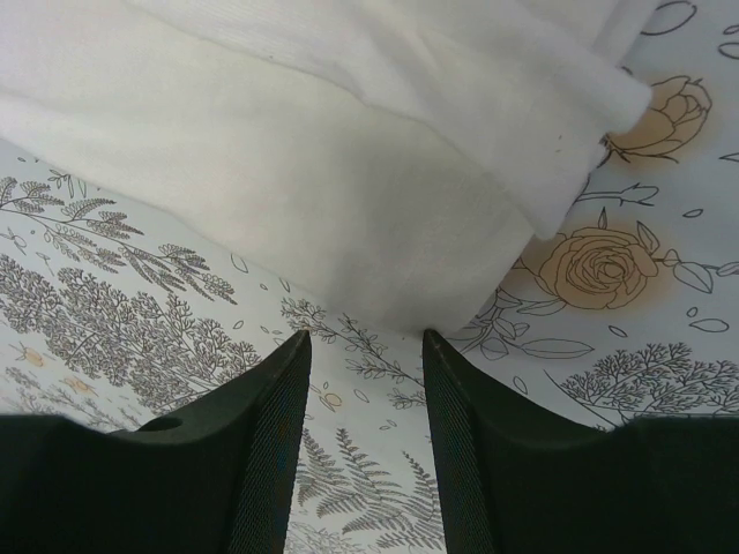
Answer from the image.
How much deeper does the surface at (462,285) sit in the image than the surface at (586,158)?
3.4 centimetres
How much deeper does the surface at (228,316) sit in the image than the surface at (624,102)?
9.5 centimetres
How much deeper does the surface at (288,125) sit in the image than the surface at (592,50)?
2.4 centimetres
